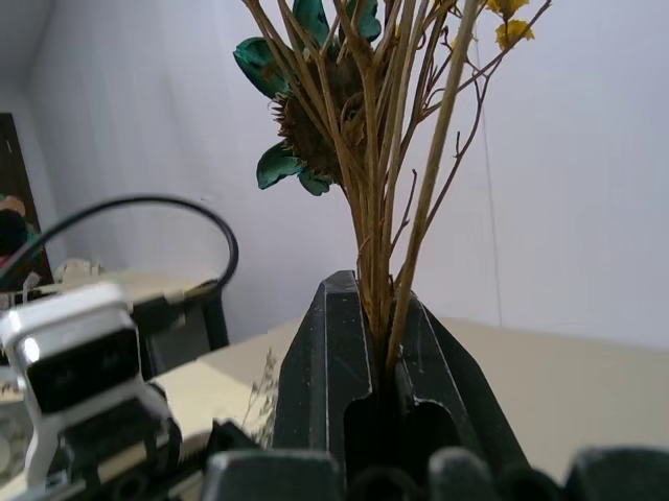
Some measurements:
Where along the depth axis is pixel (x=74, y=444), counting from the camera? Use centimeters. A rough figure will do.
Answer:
16 cm.
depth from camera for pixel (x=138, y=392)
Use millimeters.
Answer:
I'd estimate 184 mm.
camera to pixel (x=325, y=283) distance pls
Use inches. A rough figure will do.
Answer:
Roughly 3 in.
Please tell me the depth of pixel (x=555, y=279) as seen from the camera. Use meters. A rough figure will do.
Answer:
That's 0.67 m.
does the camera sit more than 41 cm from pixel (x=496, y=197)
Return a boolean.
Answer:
True
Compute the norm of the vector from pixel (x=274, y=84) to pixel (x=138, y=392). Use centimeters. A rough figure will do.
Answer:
Somewhere around 15 cm.
